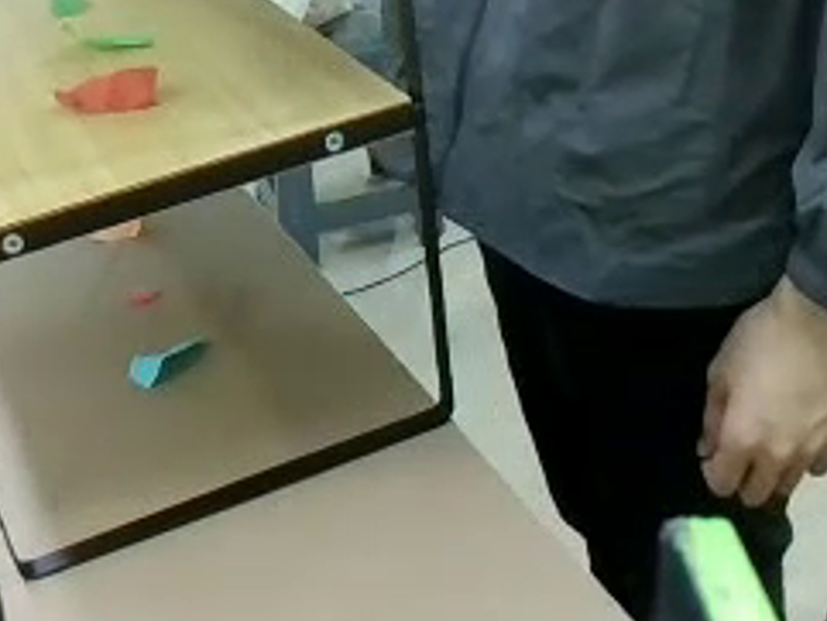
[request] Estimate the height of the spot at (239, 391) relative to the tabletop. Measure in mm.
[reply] 0
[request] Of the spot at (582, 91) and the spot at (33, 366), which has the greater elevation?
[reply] spot at (582, 91)
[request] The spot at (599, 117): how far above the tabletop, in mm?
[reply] 73
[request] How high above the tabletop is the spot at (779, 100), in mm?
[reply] 91
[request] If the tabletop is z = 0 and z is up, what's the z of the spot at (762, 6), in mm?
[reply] 143
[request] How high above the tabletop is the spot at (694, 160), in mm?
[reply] 58
